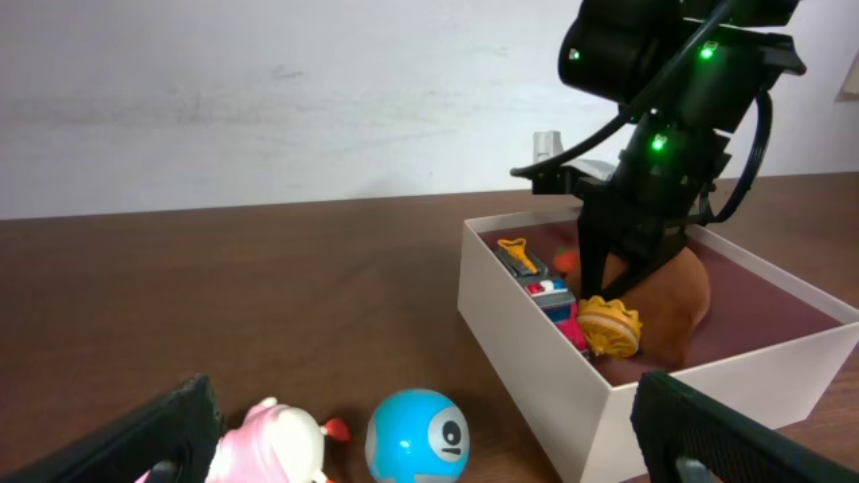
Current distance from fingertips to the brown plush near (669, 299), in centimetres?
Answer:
about 29.5 centimetres
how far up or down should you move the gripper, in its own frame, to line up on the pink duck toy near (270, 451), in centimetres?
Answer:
down 12.7 centimetres
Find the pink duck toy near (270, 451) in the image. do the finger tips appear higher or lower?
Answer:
higher
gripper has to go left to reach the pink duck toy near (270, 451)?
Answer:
yes
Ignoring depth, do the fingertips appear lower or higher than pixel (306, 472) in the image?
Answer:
higher
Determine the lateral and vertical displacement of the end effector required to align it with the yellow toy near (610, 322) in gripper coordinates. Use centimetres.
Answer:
right 13.1 centimetres, then down 11.9 centimetres
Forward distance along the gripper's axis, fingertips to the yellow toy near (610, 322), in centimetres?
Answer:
about 18.8 centimetres
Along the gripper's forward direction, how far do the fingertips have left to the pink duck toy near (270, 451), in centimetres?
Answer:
about 8.5 centimetres
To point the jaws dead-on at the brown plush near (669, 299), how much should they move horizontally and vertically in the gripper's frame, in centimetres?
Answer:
right 18.1 centimetres, then down 11.1 centimetres
